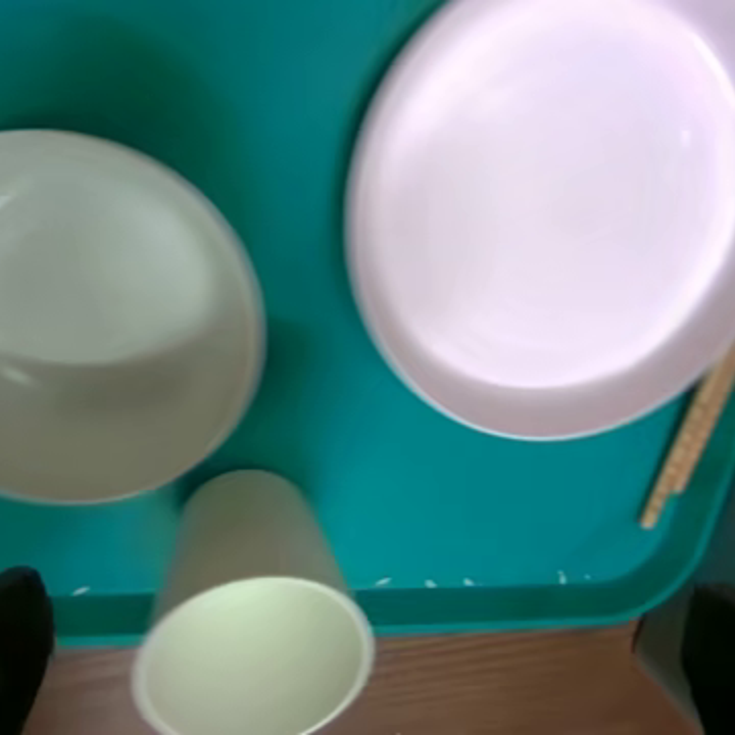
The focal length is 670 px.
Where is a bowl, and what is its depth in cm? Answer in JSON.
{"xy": [52, 309], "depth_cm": 24.1}
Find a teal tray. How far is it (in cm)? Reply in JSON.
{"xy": [486, 537], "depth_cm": 32.7}
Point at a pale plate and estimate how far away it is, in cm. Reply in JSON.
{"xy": [578, 156], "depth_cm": 26.2}
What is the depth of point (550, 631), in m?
0.365
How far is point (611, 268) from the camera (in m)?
0.283
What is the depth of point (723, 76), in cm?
25.7
